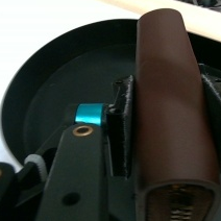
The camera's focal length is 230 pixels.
**Question:** Find the distance between the brown pouch at (170, 102) and the camera.
A. 123 millimetres
B. 62 millimetres
C. 87 millimetres
**Answer:** C

**Question:** Tell me: the point at (104, 0) or the point at (128, 97), which is nearer the camera?
A. the point at (128, 97)
B. the point at (104, 0)
**Answer:** A

**Question:** Please identify which of the point at (130, 153) and the point at (2, 120) is nearest the camera.
A. the point at (2, 120)
B. the point at (130, 153)
**Answer:** B

